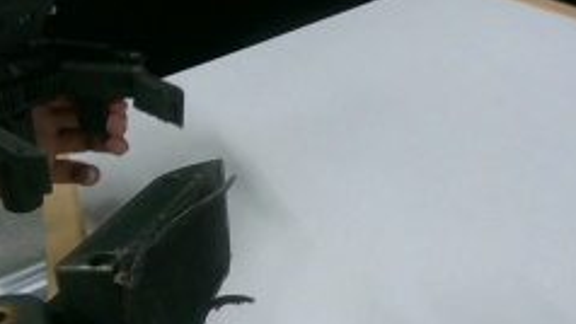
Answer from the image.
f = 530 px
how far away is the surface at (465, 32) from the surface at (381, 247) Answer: Roughly 31.6 cm.
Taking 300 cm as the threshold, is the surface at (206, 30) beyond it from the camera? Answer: no
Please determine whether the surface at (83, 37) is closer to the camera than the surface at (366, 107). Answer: no
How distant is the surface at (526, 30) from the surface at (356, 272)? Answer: The distance is about 35.0 cm.
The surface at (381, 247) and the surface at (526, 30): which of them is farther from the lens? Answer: The surface at (526, 30) is further.
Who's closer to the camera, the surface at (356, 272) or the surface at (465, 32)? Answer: The surface at (356, 272), by the look of it.
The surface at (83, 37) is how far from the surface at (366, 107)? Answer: Estimated: 92.0 cm.
